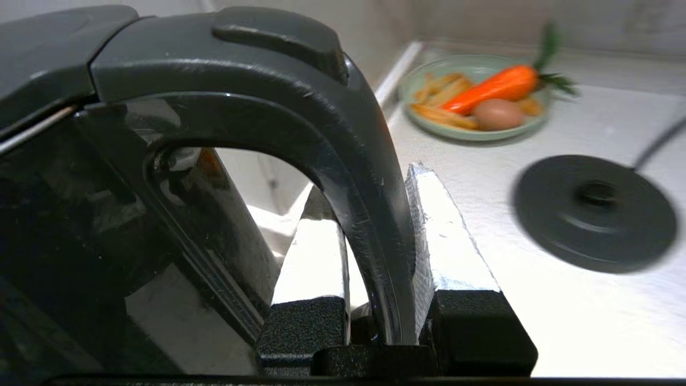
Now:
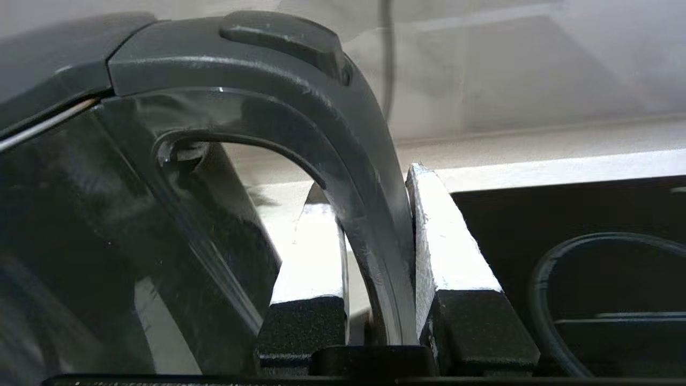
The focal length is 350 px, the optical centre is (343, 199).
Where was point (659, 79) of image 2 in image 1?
out of view
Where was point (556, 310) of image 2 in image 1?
out of view
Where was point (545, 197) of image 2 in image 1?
out of view
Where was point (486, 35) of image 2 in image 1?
out of view
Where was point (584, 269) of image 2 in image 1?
out of view
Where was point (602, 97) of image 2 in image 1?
out of view
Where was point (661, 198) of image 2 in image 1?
out of view
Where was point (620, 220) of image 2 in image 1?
out of view
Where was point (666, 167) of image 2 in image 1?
out of view
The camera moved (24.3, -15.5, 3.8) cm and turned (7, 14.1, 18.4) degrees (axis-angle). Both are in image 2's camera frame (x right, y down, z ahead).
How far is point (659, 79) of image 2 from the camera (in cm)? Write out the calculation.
In image 1: out of view, so can't triangulate
Depth by eye ≈ 40.4 cm
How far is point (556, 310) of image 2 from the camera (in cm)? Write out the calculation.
In image 1: out of view, so can't triangulate
Depth by eye ≈ 32.9 cm
